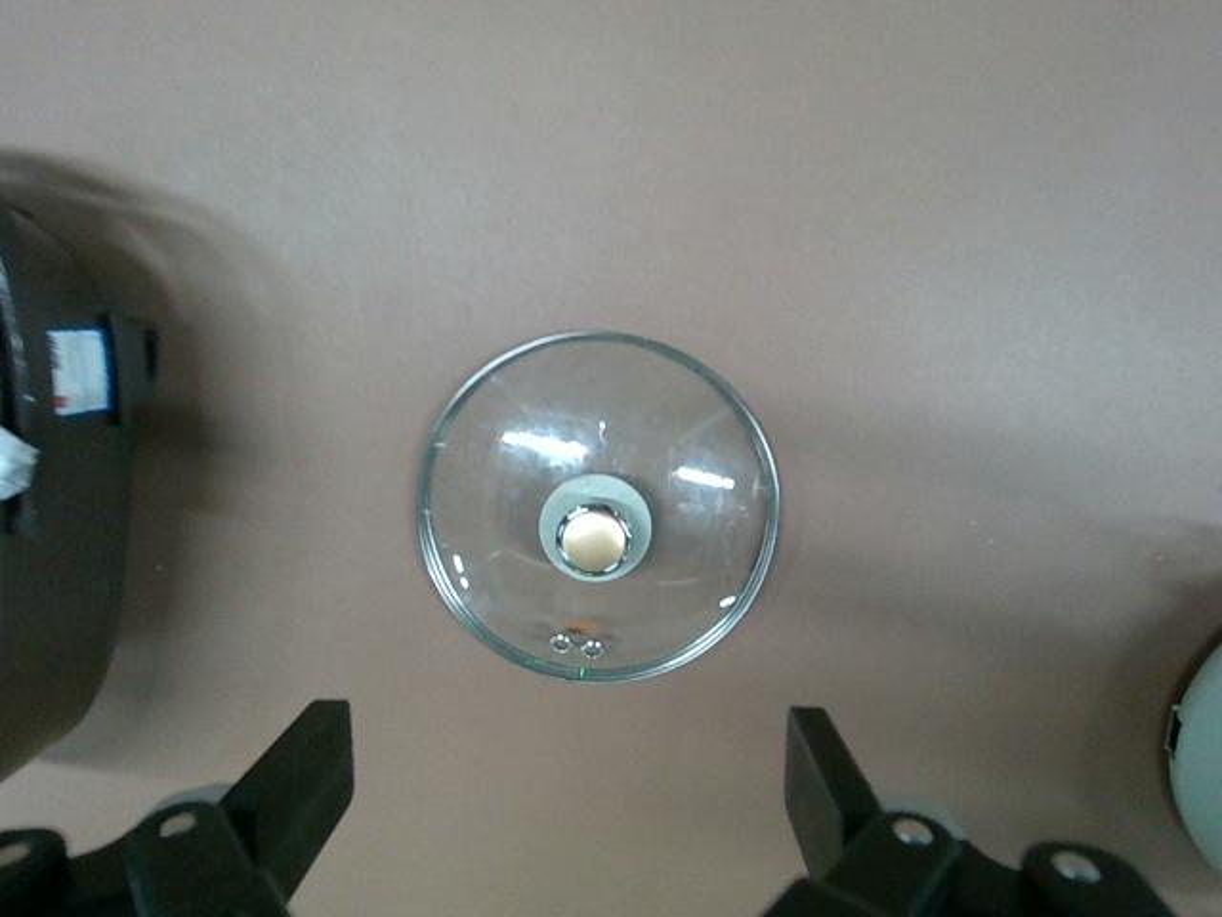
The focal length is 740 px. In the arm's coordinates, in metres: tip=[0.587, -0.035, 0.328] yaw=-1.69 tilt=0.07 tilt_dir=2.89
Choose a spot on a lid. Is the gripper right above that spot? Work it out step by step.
Lid: pixel (598, 507)
Spot straight below the gripper: (604, 492)
Gap right in the picture ≈ -0.003 m
Gap up in the picture ≈ -0.006 m
Picture right, in the arm's axes = (cos(yaw), sin(yaw)) = (cos(-1.69), sin(-1.69)) = (-0.119, -0.993)
Picture up, in the arm's axes = (-sin(yaw), cos(yaw)) = (0.993, -0.119)
Move = gap right × picture right + gap up × picture up = -0.003 × (-0.119, -0.993) + (-0.006) × (0.993, -0.119) = (-0.006, 0.004) m
New position = tip + move = (0.587, -0.035) + (-0.006, 0.004) = (0.581, -0.031) m
Length of the move = √((-0.006)² + 0.004²) = 0.007 m
Lined up (within 0.02 m)? 0.007 < 0.02, so yes
